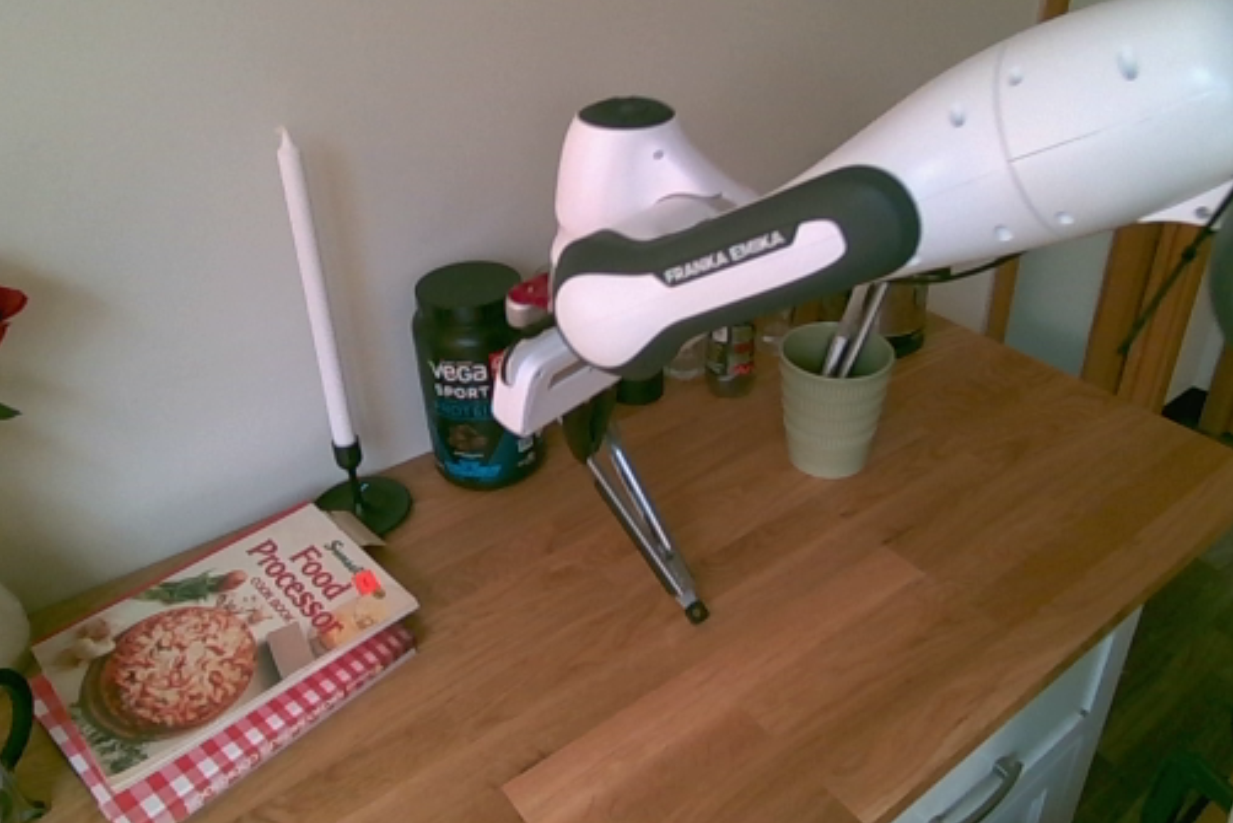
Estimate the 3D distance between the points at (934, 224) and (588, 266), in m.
0.212
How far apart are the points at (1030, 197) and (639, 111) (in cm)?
29.5
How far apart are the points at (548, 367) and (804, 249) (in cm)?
28.6
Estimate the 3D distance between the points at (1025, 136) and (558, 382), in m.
0.418
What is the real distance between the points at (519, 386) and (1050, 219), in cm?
40.8
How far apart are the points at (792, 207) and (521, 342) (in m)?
0.285
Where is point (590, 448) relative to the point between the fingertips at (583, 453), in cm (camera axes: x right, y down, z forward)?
0.8, -0.6, -2.0
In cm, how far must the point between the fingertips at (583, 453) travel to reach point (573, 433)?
3.4
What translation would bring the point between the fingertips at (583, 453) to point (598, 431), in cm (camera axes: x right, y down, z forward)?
1.5, -2.2, -2.6
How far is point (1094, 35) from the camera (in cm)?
44.9
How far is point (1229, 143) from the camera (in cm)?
42.5
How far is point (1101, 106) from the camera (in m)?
0.441
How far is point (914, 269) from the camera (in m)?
0.524
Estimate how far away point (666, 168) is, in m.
0.673
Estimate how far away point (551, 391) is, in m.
0.776
